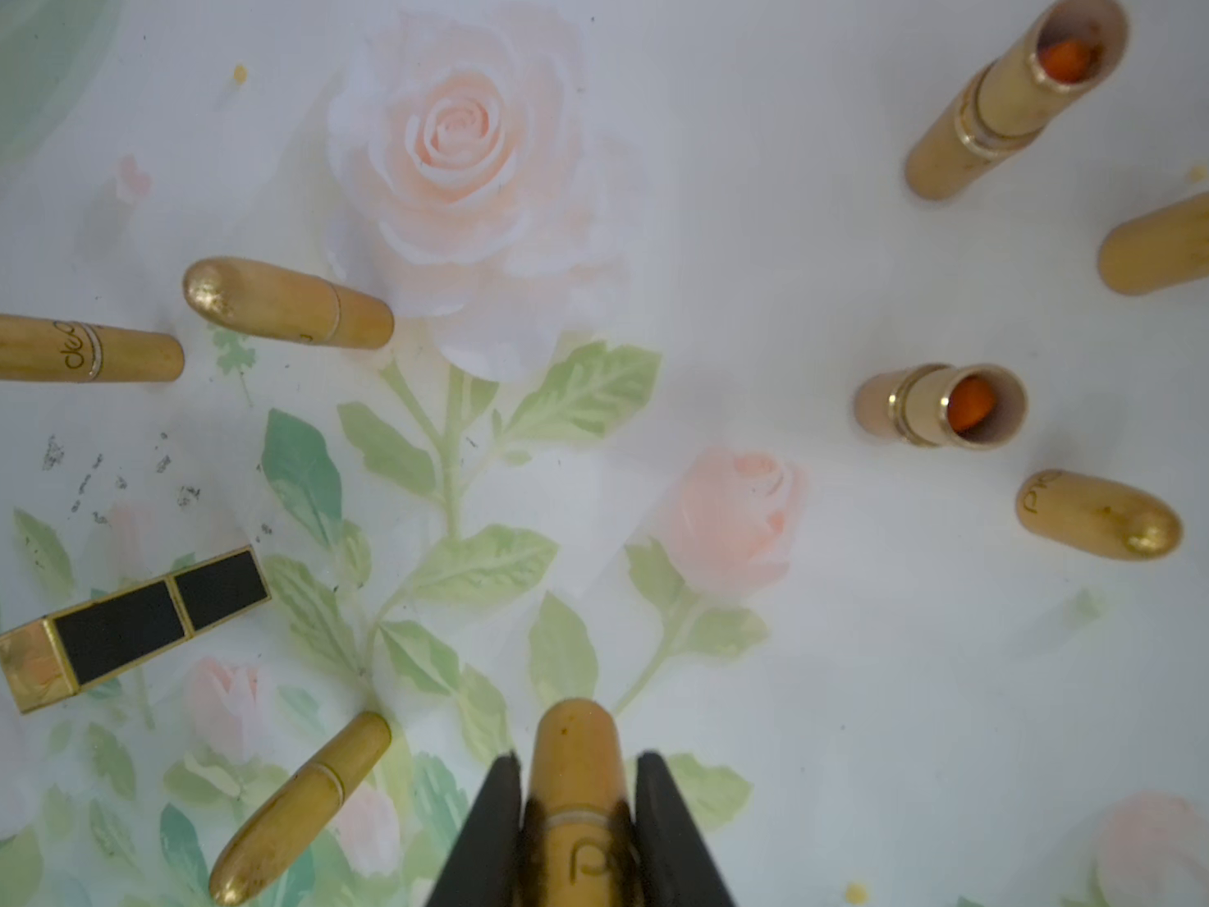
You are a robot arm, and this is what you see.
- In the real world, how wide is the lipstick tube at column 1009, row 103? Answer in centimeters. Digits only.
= 1.7
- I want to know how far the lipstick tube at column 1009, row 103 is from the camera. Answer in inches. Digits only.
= 4.5
